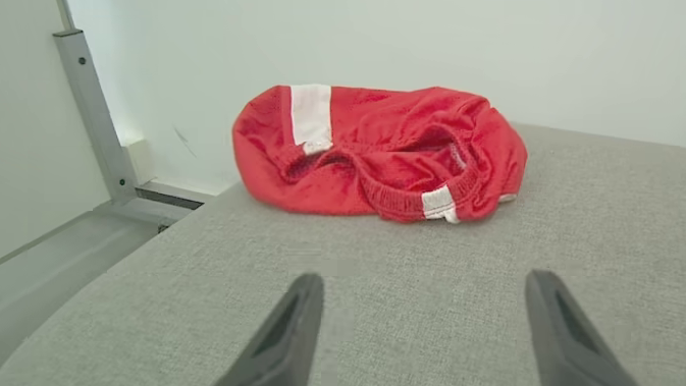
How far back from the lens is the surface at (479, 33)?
The depth is 676 mm.
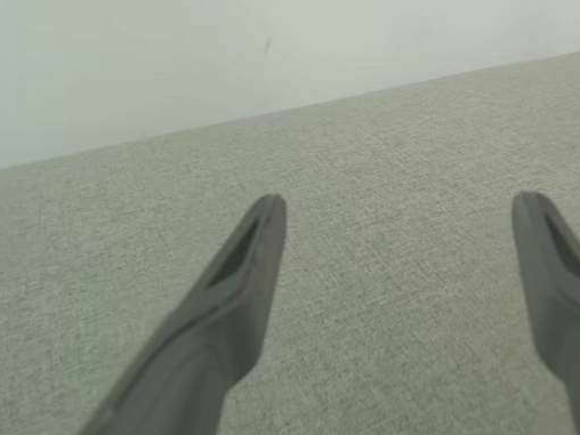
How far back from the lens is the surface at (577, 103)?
The depth is 325 mm.
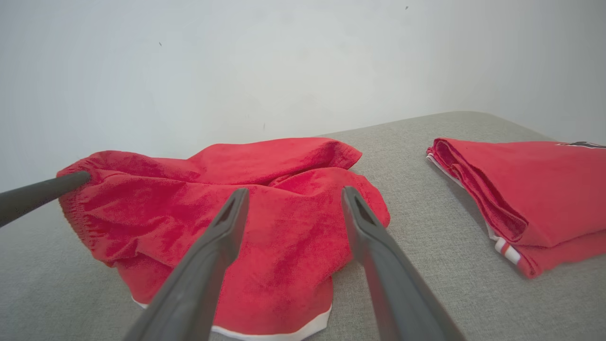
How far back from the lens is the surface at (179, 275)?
The depth is 66 mm.
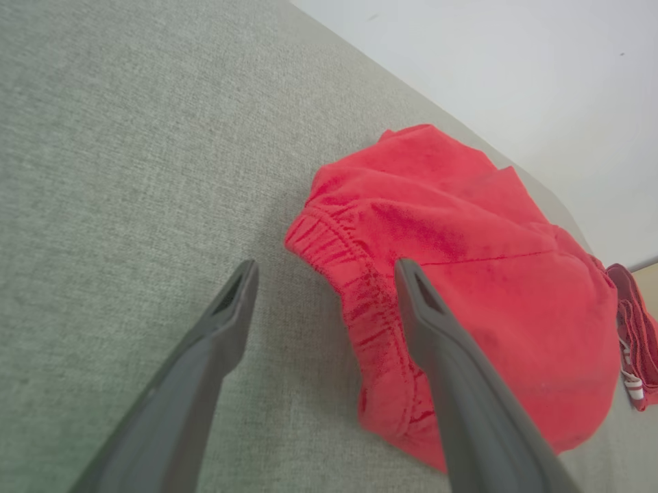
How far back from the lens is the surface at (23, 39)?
The depth is 127 mm.
